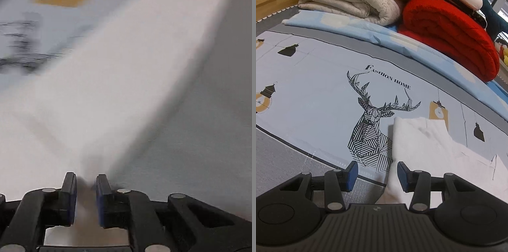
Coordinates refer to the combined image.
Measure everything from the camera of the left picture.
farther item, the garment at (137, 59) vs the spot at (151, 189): The garment at (137, 59)
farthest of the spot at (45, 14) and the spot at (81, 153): The spot at (45, 14)
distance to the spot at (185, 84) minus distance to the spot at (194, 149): 4.1 centimetres
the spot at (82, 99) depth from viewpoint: 26.5 centimetres
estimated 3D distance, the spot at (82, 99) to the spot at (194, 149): 13.0 centimetres
